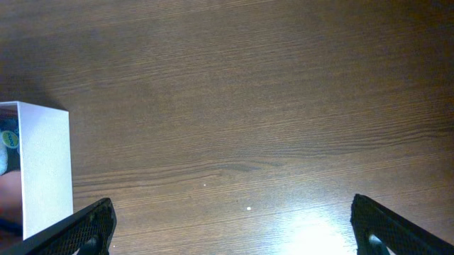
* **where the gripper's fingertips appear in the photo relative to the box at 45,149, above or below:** below
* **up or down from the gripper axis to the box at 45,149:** down
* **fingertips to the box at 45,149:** 13 in
